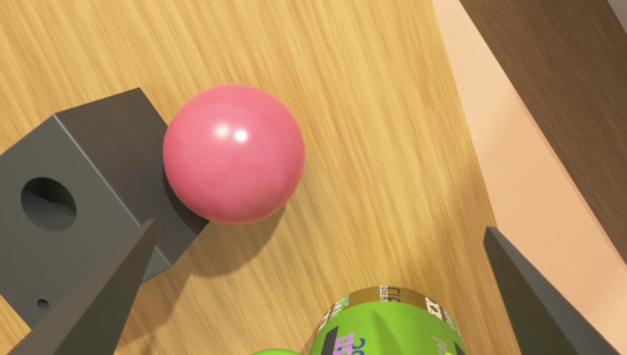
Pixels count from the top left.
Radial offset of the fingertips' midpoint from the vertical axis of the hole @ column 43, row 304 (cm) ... 13
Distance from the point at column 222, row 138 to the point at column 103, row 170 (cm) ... 5
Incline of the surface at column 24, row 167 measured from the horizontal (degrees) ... 0
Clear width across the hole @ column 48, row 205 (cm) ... 2
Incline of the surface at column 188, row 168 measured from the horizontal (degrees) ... 22
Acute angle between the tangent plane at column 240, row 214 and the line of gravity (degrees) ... 50
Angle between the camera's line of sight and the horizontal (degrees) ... 69
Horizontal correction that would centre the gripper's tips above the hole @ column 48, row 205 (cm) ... 11
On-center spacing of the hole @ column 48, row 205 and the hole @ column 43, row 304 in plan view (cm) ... 5
